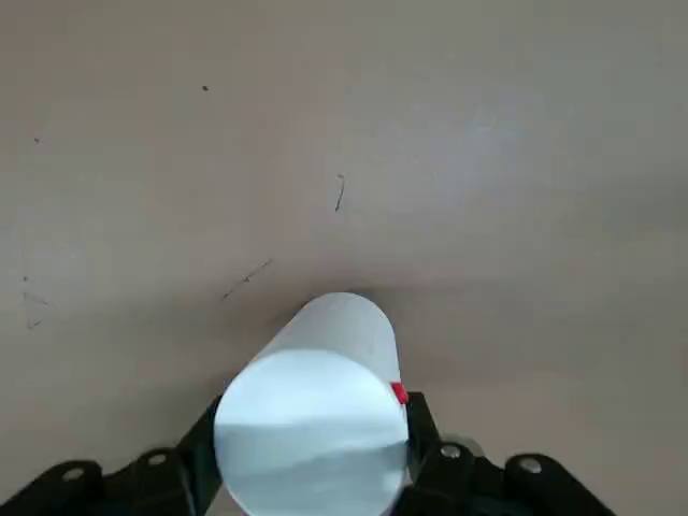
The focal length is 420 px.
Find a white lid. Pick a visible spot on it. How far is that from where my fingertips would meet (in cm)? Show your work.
Where the fingertips would meet: at (322, 405), depth ≈ 15.6 cm
White lid: at (312, 430), depth ≈ 11.5 cm
Ahead = object depth - fingertip depth = 11.5 - 15.6 = -4.1 cm
Right of the fingertips ≈ -0.1 cm
Down from the fingertips ≈ -0.7 cm
Distance = √(ahead² + right² + down²) = √((-4.1)² + (-0.1)² + (-0.7)²) = 4.2 cm
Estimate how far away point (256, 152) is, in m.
0.234
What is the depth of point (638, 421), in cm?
23.9
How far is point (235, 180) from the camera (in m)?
0.235
